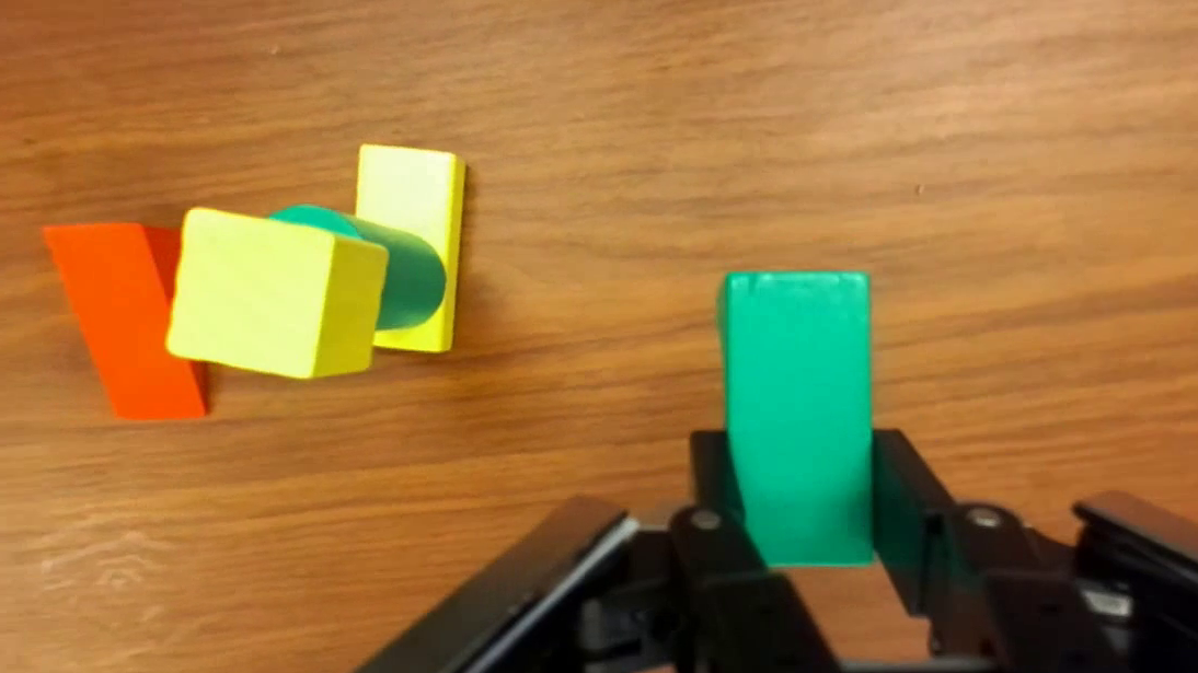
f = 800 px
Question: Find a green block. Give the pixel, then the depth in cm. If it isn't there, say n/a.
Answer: x=799, y=410, 15.7 cm

